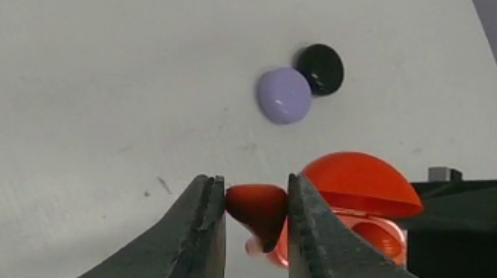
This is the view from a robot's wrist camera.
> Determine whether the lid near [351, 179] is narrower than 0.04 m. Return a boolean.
true
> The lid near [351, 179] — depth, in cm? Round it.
roughly 18 cm
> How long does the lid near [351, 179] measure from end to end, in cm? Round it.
roughly 4 cm
